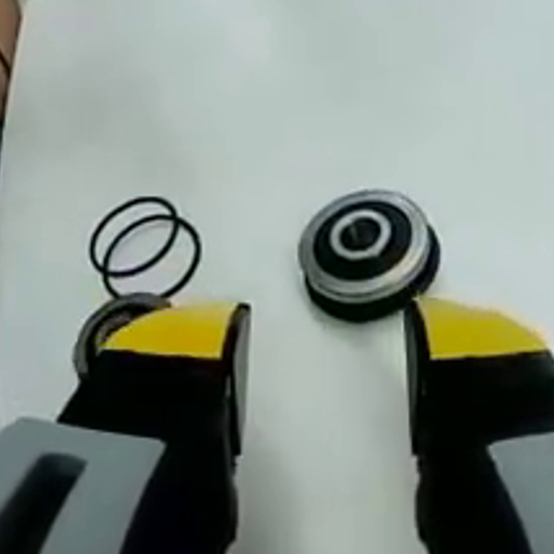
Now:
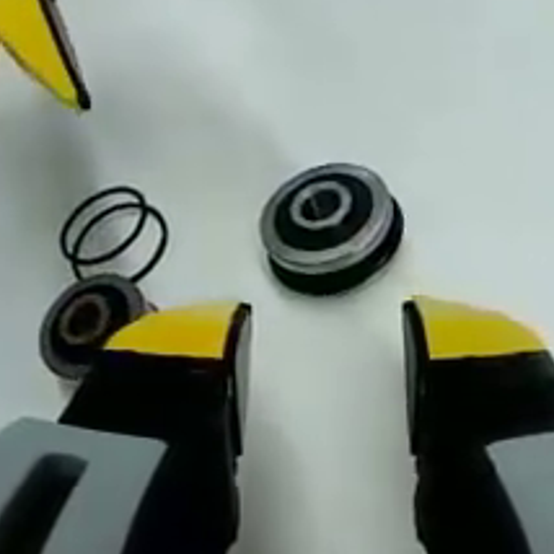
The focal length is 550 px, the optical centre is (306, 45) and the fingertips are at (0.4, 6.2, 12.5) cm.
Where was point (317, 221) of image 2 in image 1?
[356, 251]
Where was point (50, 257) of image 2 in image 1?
[78, 263]
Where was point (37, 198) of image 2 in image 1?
[62, 197]
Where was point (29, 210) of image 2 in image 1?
[55, 208]
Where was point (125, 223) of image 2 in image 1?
[157, 236]
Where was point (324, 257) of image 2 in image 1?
[363, 288]
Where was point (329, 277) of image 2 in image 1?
[366, 306]
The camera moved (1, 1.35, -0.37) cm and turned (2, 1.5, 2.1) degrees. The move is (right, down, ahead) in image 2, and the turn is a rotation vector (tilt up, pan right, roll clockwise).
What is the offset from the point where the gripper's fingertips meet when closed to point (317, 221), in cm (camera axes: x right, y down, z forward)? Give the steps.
In image 1: (356, 251)
Lens distortion: too large to triangulate
Depth ≈ 16.0 cm
Right of the camera ≈ 0.3 cm
Down from the camera ≈ 5.3 cm
Offset = (right, down, depth) - fingertips = (0.3, 5.3, 16.0) - (0.4, 6.2, 12.5) = (-0.1, -0.9, 3.5) cm
Between the fingers? no
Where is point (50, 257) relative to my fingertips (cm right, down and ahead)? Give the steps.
In image 1: (78, 263)
Lens distortion: large, but it has little effect on this depth
Corrected for the turn = (78, 263) rotated by (-2, -1.5, -2.1) degrees = (66, 297)
Parallax in y = 297 - 257 = 40 px
Pixels from centre = 297 - 45 = 252 px
Depth = (focal length × move down - pixels from centre × move ahead) / parallax = (550 × 1.35 - 252 × (-0.37)) / 40 = (742.5 - (-93.24)) / 40 = 835.74 / 40 = 20.9 cm
Right of the camera ≈ -11.2 cm
Down from the camera ≈ 9.3 cm
Offset = (right, down, depth) - fingertips = (-11.2, 9.3, 20.9) - (0.4, 6.2, 12.5) = (-11.6, 3.1, 8.4) cm
Between the fingers? no
